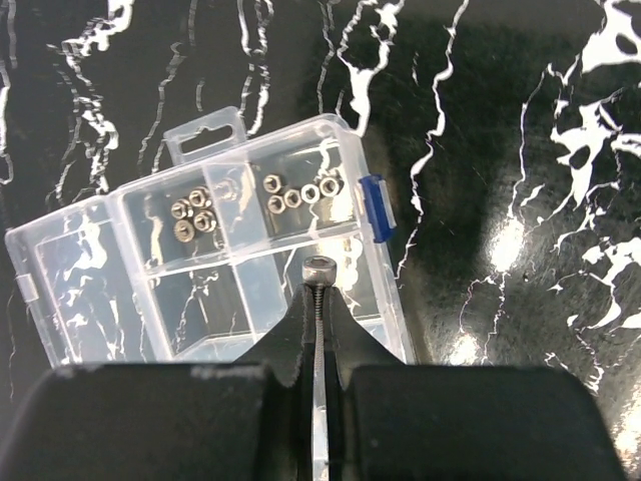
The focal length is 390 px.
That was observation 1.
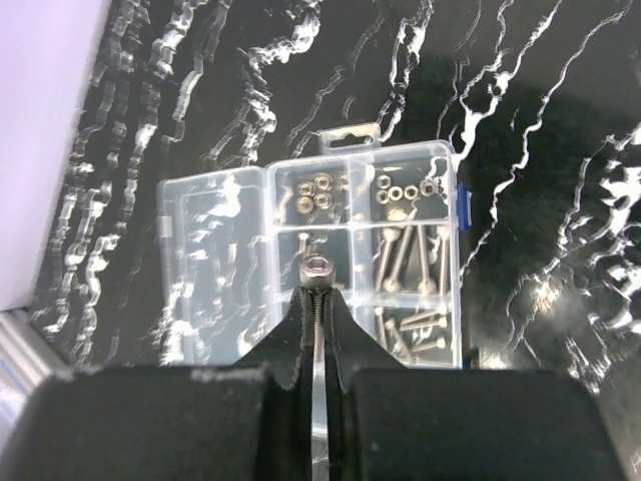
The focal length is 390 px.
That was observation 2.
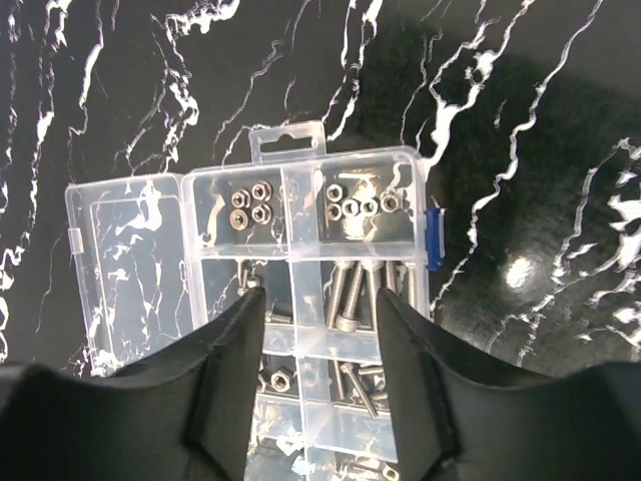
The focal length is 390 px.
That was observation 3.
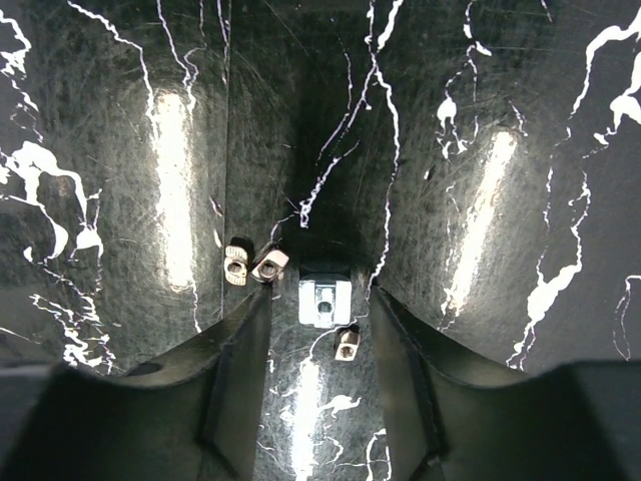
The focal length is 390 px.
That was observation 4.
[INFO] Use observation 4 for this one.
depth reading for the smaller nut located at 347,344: 16 centimetres
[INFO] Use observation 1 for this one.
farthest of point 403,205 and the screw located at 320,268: Point 403,205
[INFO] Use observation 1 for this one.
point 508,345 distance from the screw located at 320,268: 11 centimetres
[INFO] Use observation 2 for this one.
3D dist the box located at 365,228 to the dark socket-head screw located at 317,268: 15 centimetres
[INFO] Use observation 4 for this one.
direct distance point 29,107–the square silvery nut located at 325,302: 11 centimetres
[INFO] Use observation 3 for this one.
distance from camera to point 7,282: 36 centimetres
